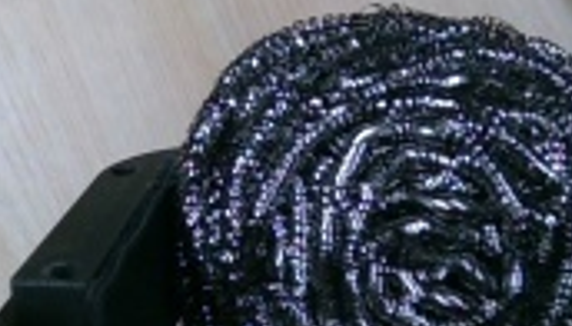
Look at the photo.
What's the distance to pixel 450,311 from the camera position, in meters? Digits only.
0.078

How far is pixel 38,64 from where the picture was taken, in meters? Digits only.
0.175

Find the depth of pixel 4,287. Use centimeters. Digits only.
17.0

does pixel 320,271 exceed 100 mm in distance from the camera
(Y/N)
N.

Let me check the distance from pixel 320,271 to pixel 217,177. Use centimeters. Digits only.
1.6

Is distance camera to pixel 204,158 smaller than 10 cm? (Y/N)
Y.

